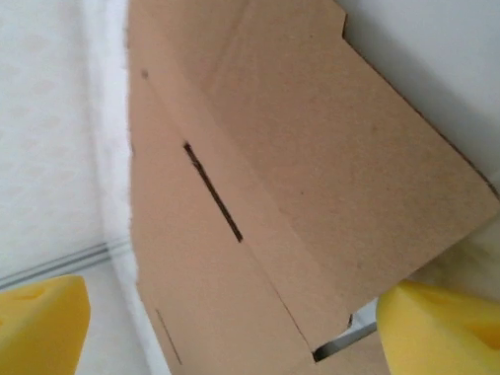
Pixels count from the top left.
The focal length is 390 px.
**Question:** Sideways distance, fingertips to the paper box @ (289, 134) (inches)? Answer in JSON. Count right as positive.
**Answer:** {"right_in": 0.7}

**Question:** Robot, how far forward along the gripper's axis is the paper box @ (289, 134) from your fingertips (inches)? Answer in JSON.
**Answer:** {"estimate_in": 1.9}

